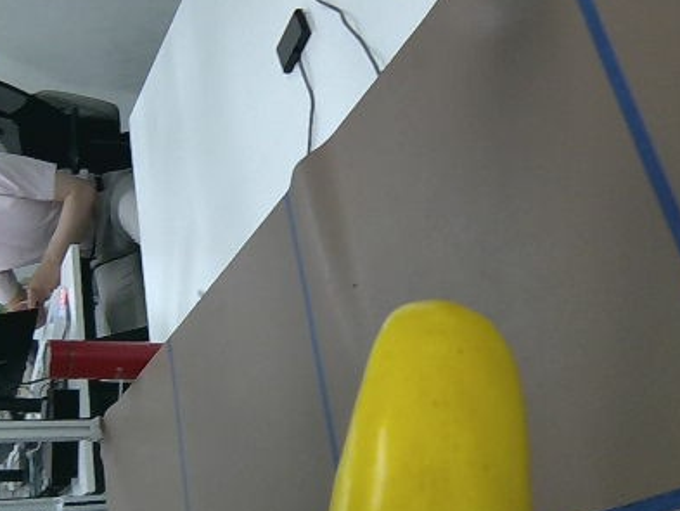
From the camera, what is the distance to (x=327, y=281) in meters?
0.75

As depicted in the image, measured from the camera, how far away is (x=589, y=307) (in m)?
0.48

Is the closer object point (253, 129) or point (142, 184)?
point (253, 129)

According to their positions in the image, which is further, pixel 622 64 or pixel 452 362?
pixel 622 64

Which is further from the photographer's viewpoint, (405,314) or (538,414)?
(538,414)

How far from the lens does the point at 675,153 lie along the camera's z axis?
435 mm

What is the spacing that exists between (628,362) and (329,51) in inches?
26.00

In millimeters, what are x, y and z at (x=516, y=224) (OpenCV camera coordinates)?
(118, -21, 537)

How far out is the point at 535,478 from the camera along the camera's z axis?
0.50 meters

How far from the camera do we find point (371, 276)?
68.8 centimetres

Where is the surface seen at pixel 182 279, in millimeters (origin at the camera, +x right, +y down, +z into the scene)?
(-275, 43, 1395)

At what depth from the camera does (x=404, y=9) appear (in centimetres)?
86.6

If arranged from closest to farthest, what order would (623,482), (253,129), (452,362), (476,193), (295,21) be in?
(452,362), (623,482), (476,193), (295,21), (253,129)

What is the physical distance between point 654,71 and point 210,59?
101.2cm

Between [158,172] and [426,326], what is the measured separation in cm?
145.3

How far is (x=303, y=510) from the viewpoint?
2.492ft

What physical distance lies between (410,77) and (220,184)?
66.7cm

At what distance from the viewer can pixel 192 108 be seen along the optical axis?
4.655 feet

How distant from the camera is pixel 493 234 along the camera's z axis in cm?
55.7

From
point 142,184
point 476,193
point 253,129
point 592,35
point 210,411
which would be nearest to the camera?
point 592,35

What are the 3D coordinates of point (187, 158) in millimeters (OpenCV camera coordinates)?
(-267, -169, 1417)

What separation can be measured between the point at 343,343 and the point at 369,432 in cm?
57.8

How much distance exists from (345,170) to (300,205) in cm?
8.7
